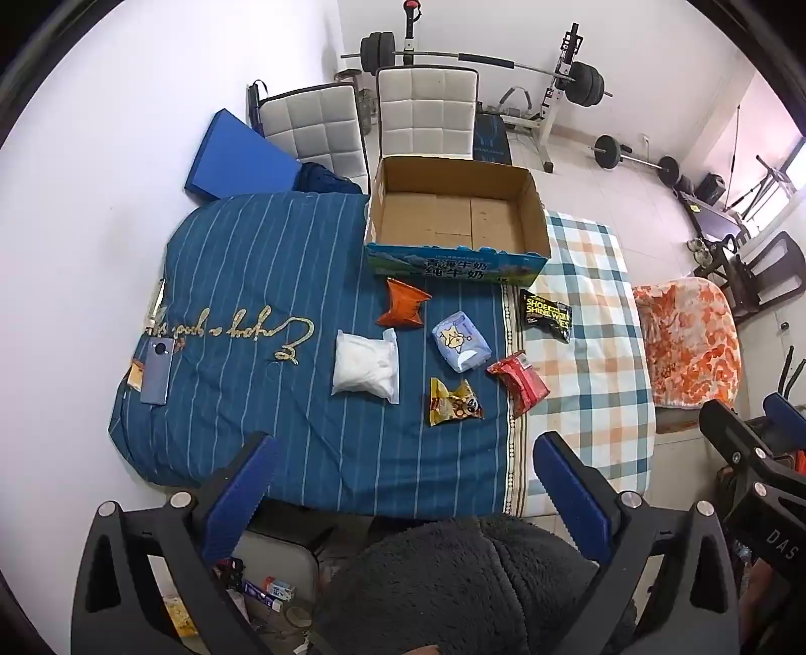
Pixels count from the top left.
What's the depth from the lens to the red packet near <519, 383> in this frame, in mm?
491 mm.

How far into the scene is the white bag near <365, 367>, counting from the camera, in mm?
485 mm.

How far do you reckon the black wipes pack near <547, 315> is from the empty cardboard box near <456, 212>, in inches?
12.0 in.

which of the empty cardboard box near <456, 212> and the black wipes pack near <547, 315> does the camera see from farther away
The empty cardboard box.

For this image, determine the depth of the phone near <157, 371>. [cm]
50.4 cm.

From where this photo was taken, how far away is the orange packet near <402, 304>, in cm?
53.1 cm.

